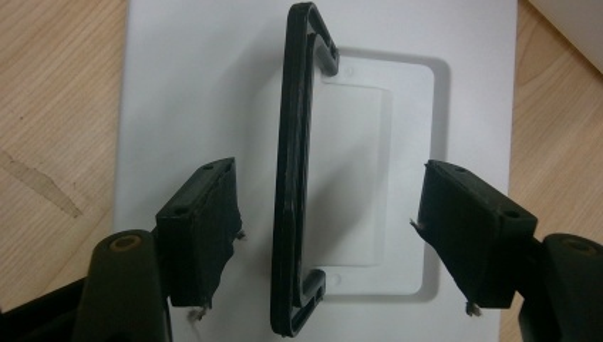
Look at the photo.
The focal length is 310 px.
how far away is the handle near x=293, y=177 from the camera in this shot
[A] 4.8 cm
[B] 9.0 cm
B
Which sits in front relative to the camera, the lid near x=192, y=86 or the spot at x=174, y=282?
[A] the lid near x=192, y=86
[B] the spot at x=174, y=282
B
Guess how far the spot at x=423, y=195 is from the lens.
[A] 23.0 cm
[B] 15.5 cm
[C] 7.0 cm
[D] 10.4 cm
D
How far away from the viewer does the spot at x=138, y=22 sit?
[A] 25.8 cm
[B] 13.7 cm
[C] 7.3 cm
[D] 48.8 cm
B
